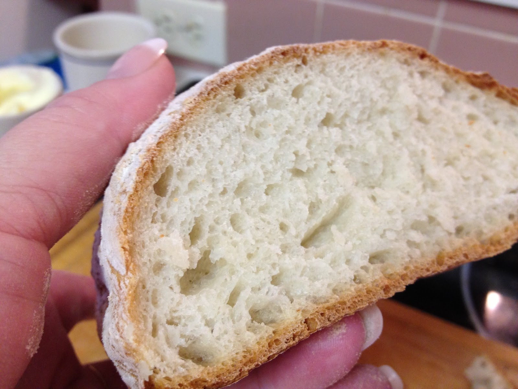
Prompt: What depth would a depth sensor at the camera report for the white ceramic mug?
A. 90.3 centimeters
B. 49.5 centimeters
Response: B

